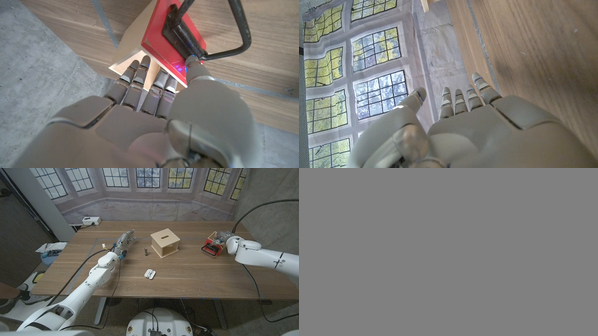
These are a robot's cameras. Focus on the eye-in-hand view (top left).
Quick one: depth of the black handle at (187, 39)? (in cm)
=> The depth is 13.3 cm.
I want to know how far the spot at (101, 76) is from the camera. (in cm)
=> Maybe 60.3 cm.
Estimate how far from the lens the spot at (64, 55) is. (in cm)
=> Close to 37.0 cm.
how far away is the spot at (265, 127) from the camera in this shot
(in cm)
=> The depth is 46.5 cm.
